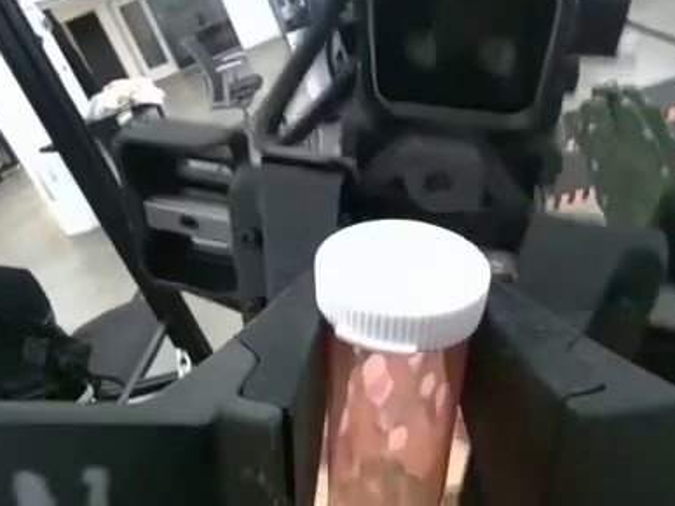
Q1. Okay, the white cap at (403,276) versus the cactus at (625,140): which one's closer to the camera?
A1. The white cap.

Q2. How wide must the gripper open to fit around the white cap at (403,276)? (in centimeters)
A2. Approx. 2.5 centimeters.

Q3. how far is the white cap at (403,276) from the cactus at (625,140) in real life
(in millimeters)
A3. Approx. 386 millimeters.

